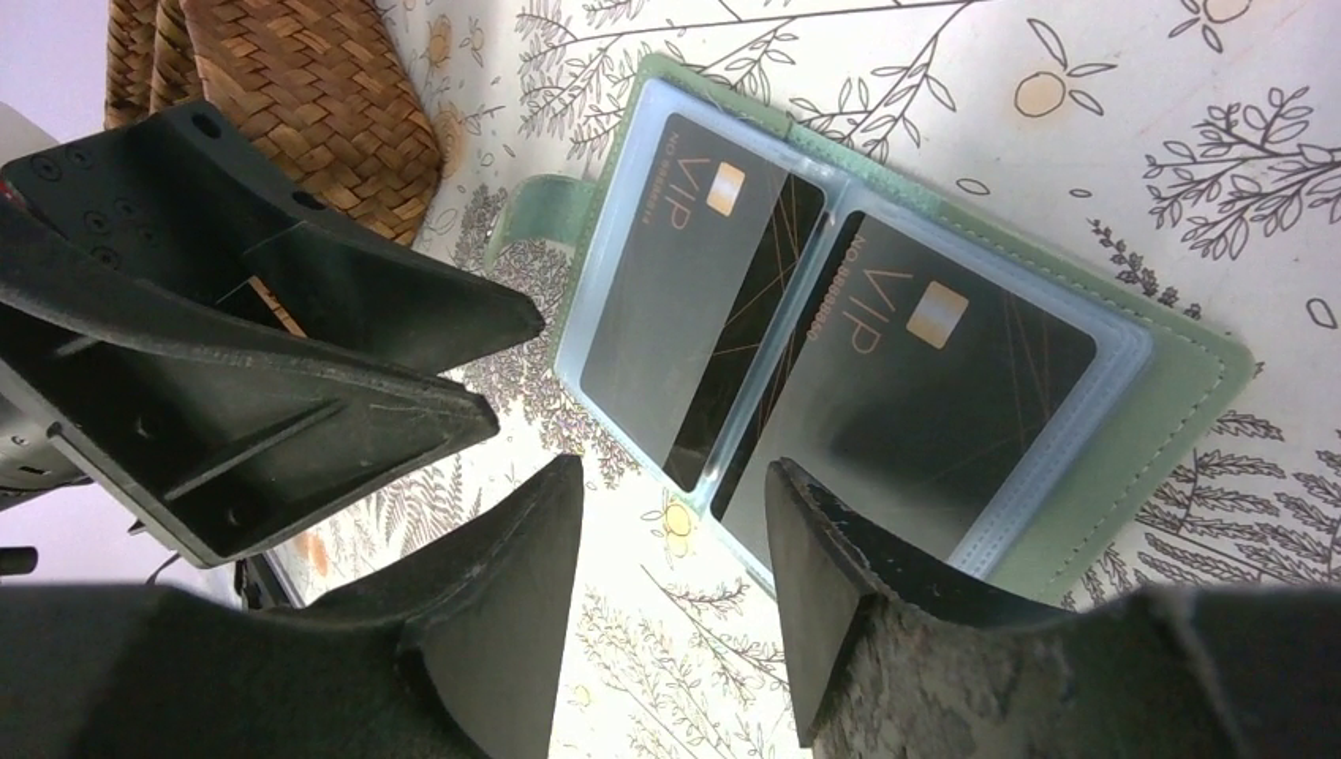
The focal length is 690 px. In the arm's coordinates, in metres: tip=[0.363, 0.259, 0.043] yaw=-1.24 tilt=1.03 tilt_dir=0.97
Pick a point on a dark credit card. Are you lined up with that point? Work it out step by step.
Dark credit card: at (929, 372)
Going straight down, the gripper lands at: (751, 452)
Offset right in the picture ≈ 0.045 m
Offset up in the picture ≈ 0.023 m
Picture right, in the arm's axes = (cos(yaw), sin(yaw)) = (cos(-1.24), sin(-1.24)) = (0.325, -0.946)
Picture up, in the arm's axes = (-sin(yaw), cos(yaw)) = (0.946, 0.325)
Move = offset right × picture right + offset up × picture up = 0.045 × (0.325, -0.946) + 0.023 × (0.946, 0.325) = (0.036, -0.035) m
Goal = tip + move = (0.363, 0.259) + (0.036, -0.035) = (0.399, 0.224) m
Length of the move = √(0.036² + (-0.035)²) = 0.050 m
Lined up (within 0.02 m)? 0.050 ≥ 0.02, so no
